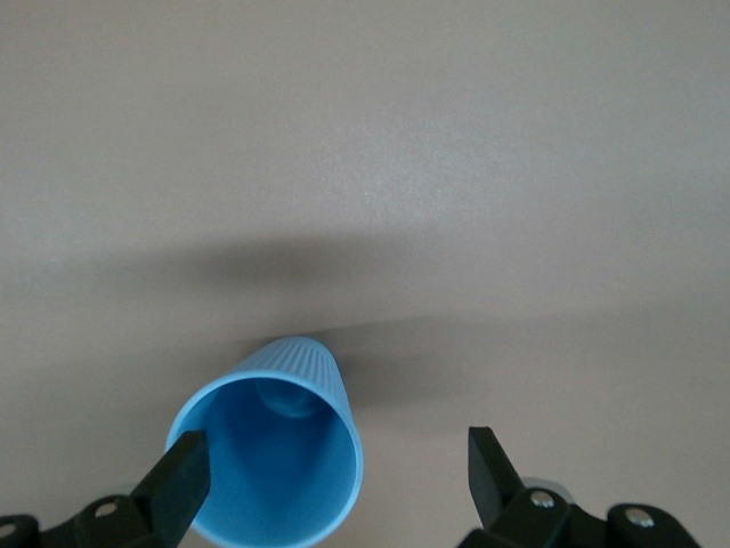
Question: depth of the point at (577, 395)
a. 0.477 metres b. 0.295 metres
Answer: b

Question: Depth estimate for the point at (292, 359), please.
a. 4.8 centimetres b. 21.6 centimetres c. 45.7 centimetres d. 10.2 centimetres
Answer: b

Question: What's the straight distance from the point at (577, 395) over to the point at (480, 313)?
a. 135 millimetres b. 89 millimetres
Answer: b

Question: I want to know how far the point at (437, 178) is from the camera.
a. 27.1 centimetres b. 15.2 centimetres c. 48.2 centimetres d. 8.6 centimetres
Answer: a

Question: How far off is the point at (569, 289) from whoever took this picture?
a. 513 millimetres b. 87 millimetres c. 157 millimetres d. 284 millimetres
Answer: d

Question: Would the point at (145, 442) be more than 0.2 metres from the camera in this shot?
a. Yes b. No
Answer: a

